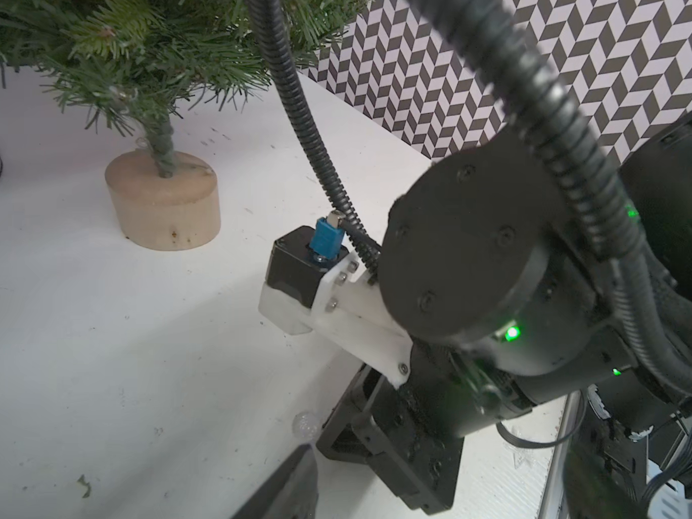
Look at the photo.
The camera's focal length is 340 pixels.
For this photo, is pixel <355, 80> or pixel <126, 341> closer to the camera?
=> pixel <126, 341>
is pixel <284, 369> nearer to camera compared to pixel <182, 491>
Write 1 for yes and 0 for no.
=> 0
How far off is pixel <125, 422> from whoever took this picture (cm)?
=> approximately 24.6 centimetres
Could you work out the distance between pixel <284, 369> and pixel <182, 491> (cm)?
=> approximately 9.0 centimetres
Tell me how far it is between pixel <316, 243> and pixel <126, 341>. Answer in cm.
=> approximately 18.5 centimetres
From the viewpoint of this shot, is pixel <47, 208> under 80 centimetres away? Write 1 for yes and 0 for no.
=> 1
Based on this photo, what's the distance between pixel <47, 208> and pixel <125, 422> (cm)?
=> approximately 20.8 centimetres
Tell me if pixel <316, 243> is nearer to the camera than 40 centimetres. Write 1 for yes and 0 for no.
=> 1
